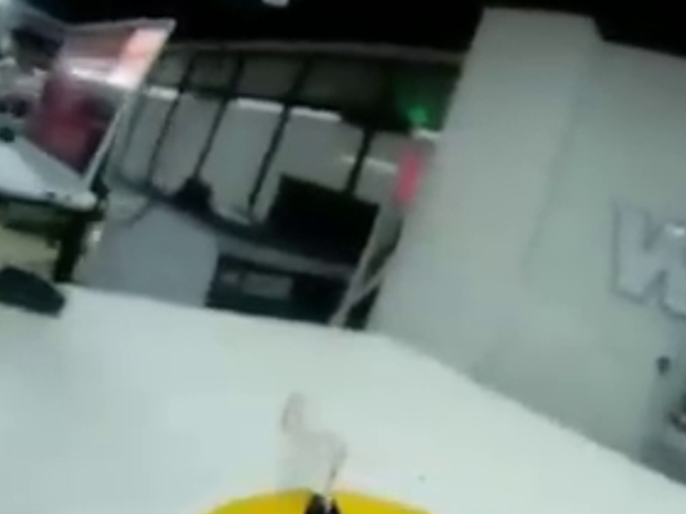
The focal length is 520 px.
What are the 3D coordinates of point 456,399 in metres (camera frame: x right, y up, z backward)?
(0.207, -0.258, -0.906)

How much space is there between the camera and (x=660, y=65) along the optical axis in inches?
98.42

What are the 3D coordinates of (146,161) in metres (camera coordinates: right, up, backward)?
(-2.014, 0.991, -5.020)

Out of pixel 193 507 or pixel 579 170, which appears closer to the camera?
pixel 193 507

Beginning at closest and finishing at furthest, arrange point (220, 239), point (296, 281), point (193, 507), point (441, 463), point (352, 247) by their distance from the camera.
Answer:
point (193, 507), point (441, 463), point (220, 239), point (296, 281), point (352, 247)

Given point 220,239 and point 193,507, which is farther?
point 220,239

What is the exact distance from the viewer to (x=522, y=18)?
2818 millimetres

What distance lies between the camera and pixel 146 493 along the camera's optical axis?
31.2cm

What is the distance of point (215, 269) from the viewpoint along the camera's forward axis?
7.451 feet

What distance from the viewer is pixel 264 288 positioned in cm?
252.5

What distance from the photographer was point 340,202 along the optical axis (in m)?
3.15

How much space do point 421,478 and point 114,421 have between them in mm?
317

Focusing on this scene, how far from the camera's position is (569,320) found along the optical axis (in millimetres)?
2585

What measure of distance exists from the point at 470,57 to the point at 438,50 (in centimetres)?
60.4

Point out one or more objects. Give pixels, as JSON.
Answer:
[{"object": "bag", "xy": [311, 441]}]

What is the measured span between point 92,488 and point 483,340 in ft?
8.44

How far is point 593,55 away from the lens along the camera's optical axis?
2.71 metres

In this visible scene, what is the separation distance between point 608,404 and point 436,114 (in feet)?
7.24
